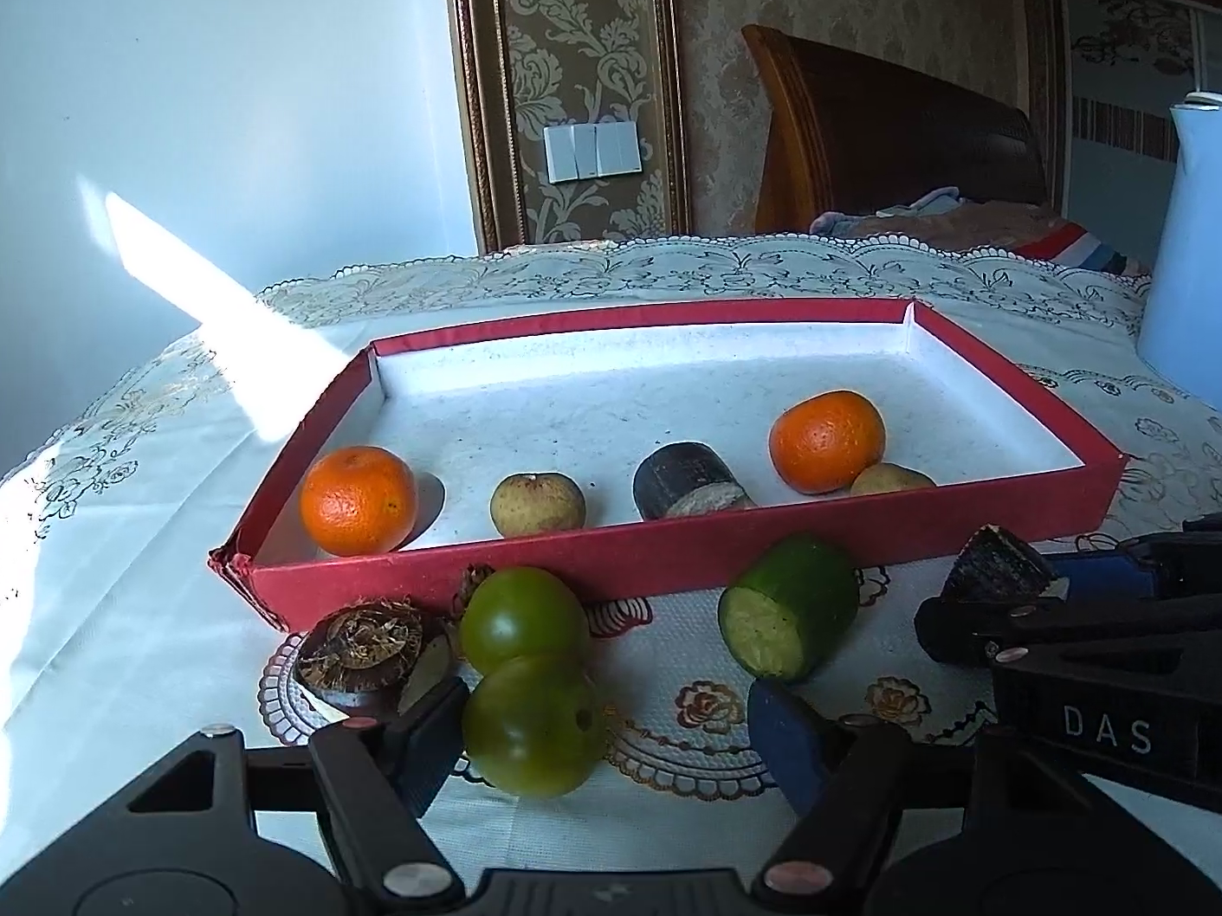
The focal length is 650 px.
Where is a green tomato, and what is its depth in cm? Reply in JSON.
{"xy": [532, 721], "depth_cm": 13.5}
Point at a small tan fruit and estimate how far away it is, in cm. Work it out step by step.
Location: (527, 502)
Endpoints: (490, 508), (583, 496)
Apparent size = sqrt((583 - 490)^2 + (508 - 496)^2) = 94 px
Physical size: about 3.0 cm
Depth = focal length * physical size / apparent size = 650 * 3.0 / 94 = 20.7 cm
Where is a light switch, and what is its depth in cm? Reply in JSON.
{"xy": [561, 162], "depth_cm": 85.1}
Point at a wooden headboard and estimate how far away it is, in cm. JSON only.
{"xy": [864, 135], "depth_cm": 114.6}
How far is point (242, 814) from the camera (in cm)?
6.8
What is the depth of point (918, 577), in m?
0.196
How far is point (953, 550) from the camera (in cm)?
20.1
